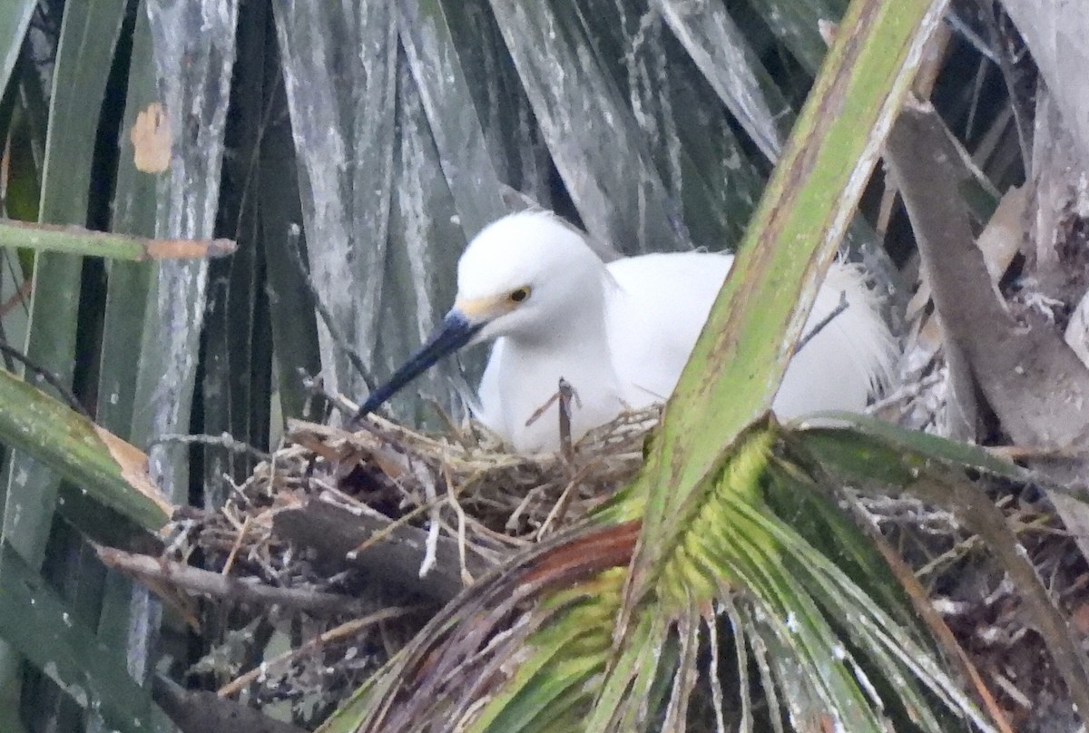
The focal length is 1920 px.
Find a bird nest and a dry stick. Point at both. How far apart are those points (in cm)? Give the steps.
Bird nest: pixel (365, 543), depth: about 118.6 cm
Dry stick: pixel (225, 584), depth: about 121.5 cm
Gap across the image: about 9.6 cm
Depth gap = 121.5 - 118.6 = 2.9 cm
Straight-line distance = sqrt(gap across the image^2 + depth gap^2) = sqrt(9.6^2 + 2.9^2) = 10.0 cm
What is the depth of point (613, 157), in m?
1.447
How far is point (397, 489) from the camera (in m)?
1.288
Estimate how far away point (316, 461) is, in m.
1.329
